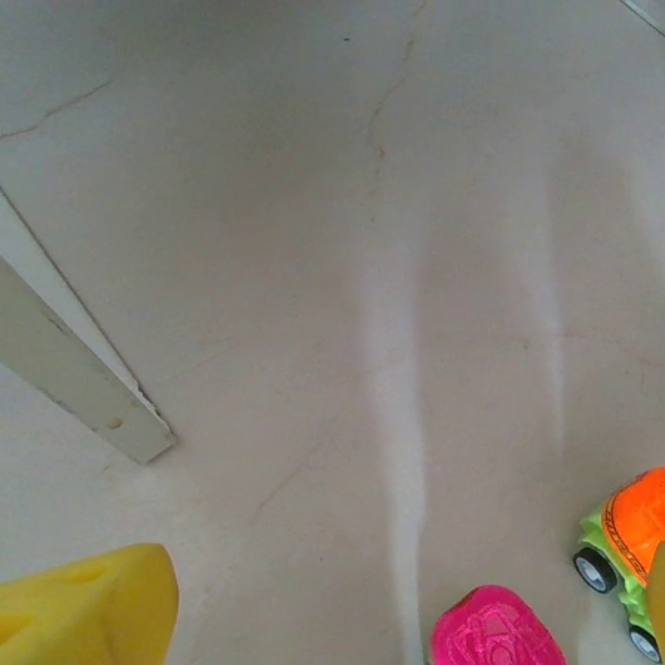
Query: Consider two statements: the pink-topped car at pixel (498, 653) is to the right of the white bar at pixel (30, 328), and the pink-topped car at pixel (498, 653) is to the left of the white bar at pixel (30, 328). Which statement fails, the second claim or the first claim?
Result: the second claim
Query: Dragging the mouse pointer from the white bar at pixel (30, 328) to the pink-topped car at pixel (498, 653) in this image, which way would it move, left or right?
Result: right
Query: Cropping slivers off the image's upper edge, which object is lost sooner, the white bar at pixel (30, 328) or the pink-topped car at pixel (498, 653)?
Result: the white bar
